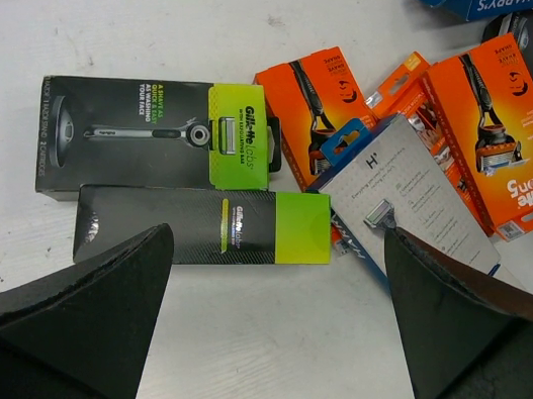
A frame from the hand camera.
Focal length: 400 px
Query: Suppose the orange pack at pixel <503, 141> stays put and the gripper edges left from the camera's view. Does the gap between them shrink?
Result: no
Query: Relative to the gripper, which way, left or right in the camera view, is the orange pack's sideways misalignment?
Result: right
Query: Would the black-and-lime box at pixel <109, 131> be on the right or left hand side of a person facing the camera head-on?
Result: right
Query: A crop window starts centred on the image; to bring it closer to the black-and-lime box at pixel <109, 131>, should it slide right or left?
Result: left
